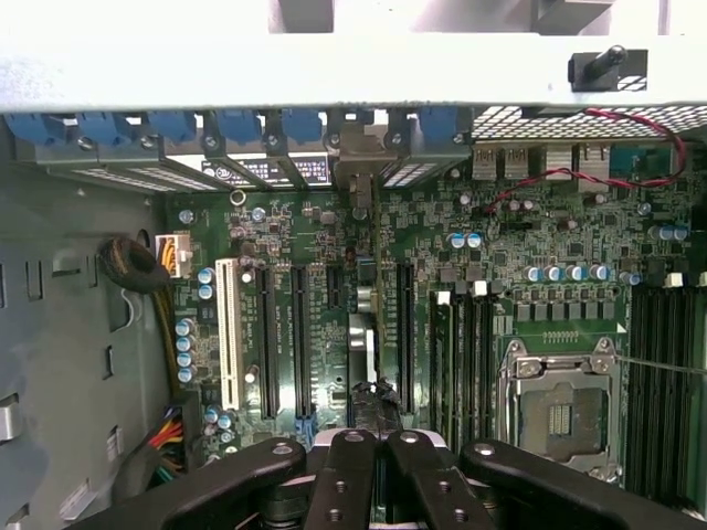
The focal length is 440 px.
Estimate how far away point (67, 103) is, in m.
0.100
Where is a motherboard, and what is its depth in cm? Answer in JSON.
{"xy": [494, 317], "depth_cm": 26.0}
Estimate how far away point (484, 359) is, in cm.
26.1
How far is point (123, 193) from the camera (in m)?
0.213
